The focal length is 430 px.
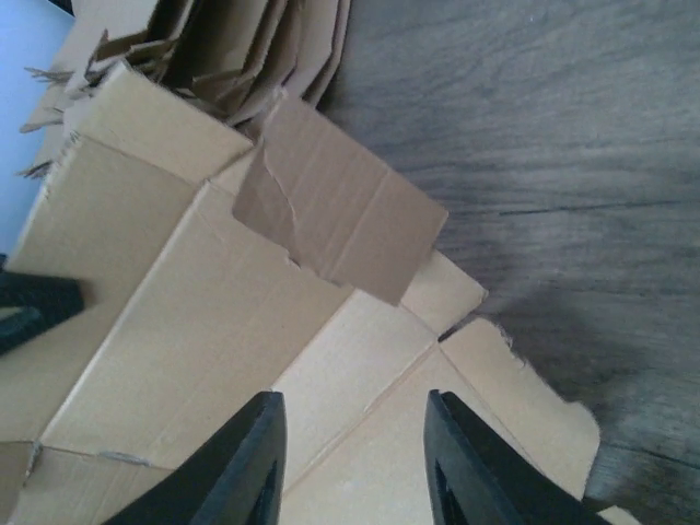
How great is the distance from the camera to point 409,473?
0.215 meters

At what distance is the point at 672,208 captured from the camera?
7.14 inches

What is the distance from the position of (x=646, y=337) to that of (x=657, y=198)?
0.061 m

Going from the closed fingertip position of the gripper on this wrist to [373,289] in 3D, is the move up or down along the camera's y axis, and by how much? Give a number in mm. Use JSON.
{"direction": "up", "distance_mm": 23}

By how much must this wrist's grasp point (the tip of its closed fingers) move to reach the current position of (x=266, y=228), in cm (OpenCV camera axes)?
(-3.0, -4.7, 5.6)

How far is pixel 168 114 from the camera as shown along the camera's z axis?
0.137m

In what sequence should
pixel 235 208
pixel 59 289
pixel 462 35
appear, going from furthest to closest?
pixel 462 35
pixel 59 289
pixel 235 208

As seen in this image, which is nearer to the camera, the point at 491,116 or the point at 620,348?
the point at 620,348

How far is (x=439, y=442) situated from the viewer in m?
0.088

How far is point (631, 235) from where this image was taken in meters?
0.188

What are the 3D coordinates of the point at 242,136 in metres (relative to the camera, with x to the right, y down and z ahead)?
(-0.038, -0.045, 0.152)

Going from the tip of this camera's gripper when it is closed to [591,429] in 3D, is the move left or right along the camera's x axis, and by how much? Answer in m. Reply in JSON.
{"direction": "right", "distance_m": 0.099}

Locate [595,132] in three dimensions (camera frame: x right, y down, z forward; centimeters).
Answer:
(12.1, -6.3, 20.7)

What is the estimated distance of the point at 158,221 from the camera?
0.170m

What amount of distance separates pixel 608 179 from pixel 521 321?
7.8 centimetres

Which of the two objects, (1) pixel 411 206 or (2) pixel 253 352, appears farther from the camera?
(2) pixel 253 352

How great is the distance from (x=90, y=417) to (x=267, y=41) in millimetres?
289

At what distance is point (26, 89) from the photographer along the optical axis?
0.675 metres

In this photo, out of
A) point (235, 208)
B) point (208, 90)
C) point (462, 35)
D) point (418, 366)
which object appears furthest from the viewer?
point (208, 90)

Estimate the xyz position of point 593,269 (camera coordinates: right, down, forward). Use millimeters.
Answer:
(112, 3, 193)

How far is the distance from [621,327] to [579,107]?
0.111m

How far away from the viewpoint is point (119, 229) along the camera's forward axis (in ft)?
0.543

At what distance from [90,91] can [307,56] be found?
193 mm

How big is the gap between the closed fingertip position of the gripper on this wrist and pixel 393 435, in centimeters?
14.4

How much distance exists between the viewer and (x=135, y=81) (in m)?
0.126

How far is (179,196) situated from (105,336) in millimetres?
78

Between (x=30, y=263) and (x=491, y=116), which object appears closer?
(x=30, y=263)
